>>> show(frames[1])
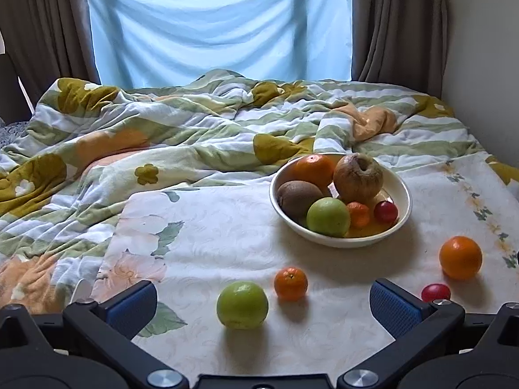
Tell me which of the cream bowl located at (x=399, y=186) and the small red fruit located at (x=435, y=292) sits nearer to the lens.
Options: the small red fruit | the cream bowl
the small red fruit

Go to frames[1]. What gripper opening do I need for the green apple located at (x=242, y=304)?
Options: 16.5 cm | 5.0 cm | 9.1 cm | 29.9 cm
5.0 cm

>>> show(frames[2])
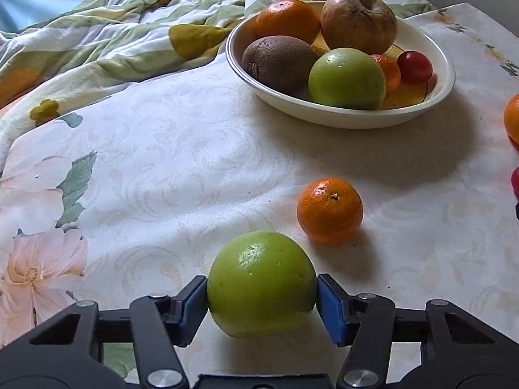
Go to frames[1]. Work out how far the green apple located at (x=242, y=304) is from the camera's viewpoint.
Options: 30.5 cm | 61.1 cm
30.5 cm

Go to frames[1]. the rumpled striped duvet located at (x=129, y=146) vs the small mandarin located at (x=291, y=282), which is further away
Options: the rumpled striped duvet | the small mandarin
the rumpled striped duvet

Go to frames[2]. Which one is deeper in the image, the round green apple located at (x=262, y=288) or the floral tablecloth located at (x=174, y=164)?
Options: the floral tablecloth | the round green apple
the floral tablecloth

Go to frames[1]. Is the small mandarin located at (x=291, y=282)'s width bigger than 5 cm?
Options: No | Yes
No

